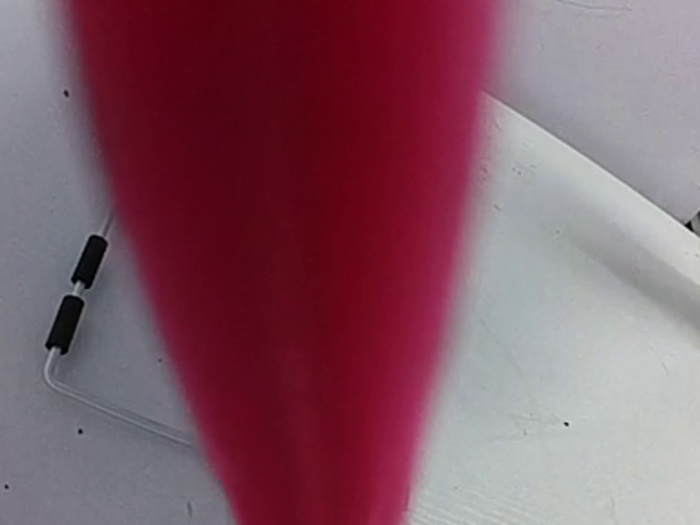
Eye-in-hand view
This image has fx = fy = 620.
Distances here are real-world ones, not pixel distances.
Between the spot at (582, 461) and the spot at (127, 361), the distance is 25.7 centimetres.
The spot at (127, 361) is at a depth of 26.6 centimetres.
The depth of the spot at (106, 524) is 22.1 centimetres.
